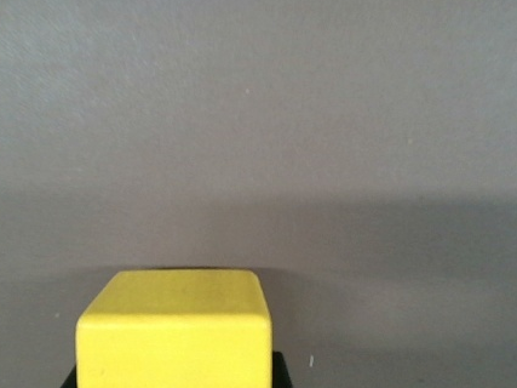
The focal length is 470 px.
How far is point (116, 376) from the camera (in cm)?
12.3
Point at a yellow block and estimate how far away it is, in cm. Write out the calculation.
Pixel: (174, 341)
Edge pixels: (78, 381), (270, 381)
Span in pixels = 270 - 78 = 192 px
Real span ≈ 5.1 cm
Distance from the camera = focal length · real span / span in pixels = 470 · 5.1 / 192 = 12.5 cm
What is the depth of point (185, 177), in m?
0.176
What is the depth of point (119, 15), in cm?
16.9
